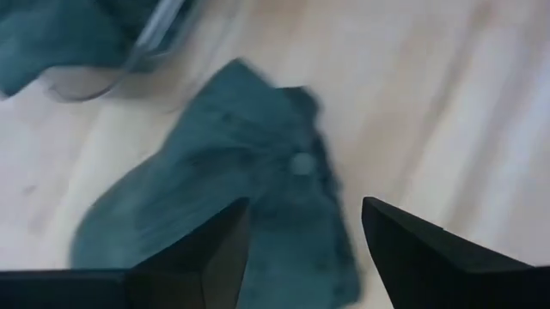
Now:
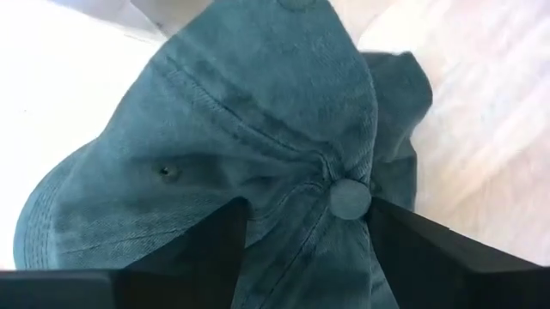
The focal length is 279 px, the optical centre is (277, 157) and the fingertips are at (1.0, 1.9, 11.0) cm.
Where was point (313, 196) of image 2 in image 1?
[280, 165]
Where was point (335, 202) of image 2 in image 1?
[294, 166]
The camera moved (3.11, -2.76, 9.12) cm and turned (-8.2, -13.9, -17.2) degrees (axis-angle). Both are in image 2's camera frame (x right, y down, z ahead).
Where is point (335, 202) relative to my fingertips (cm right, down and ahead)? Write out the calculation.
Same point in image 1: (294, 166)
Lens distortion: small
Without the rotation = (294, 166) rotated by (8.2, 13.9, 17.2) degrees = (366, 141)
Parallax in y = 141 - 202 = -61 px
Pixels from centre = 141 - 157 = -16 px
Depth = (focal length × move down - pixels from centre × move ahead) / parallax = (279 × (-2.76) - (-16) × 9.12) / (-61) = (-770.04 - (-145.92)) / (-61) = -624.12 / (-61) = 10.2 cm
Right of the camera = (x - centre x) × depth / focal length = (335 - 277) × 10.2 / 279 = 2.1 cm
Down from the camera = (y - centre y) × depth / focal length = (202 - 157) × 10.2 / 279 = 1.6 cm
From the fingertips = (right, down, depth) - fingertips = (2.1, 1.6, 10.2) - (1.0, 1.9, 11.0) = (1.1, -0.3, -0.8) cm
Would the fingertips close on that exact spot? yes
